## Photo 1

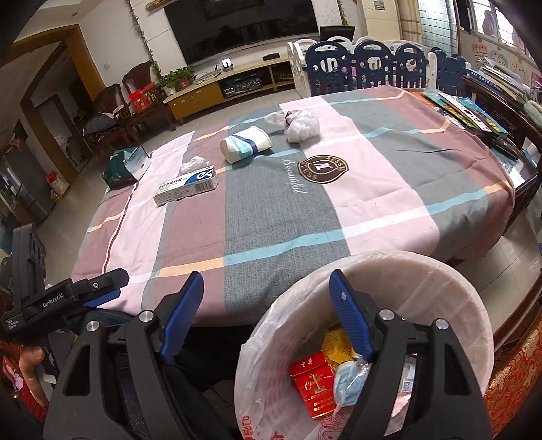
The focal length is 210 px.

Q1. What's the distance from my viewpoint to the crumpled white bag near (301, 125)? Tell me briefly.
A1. I'd estimate 0.355m.

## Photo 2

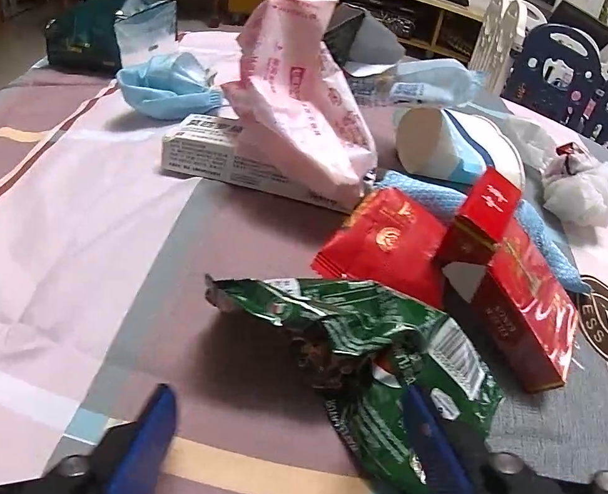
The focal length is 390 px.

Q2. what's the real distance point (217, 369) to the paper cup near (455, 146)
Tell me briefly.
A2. Around 0.204m, point to point.

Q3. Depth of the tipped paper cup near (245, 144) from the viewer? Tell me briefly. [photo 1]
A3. 0.380m.

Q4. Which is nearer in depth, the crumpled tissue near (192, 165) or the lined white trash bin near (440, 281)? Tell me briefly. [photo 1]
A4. It looks like the lined white trash bin is nearer.

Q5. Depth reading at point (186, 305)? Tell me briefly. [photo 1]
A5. It's 0.096m away.

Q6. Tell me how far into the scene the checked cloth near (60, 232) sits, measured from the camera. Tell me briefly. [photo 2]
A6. I'd estimate 0.192m.

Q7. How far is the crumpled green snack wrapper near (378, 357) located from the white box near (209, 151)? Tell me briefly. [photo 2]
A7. About 0.162m apart.

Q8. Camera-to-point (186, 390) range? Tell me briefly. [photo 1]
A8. About 0.177m from the camera.

